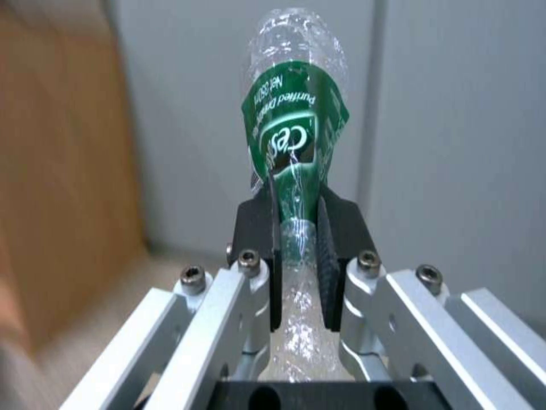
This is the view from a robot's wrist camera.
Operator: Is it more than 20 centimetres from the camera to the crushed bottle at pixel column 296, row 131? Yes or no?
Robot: No
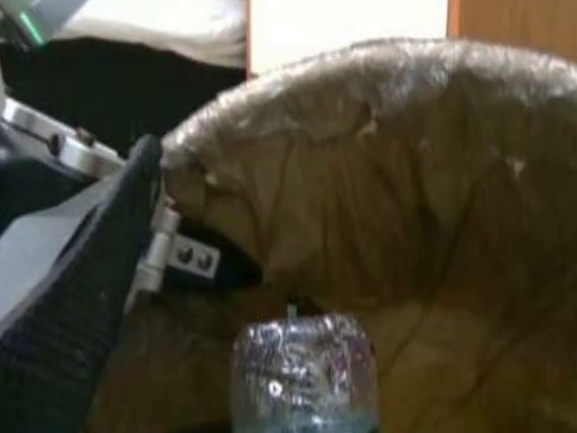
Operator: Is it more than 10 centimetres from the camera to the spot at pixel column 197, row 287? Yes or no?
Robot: Yes
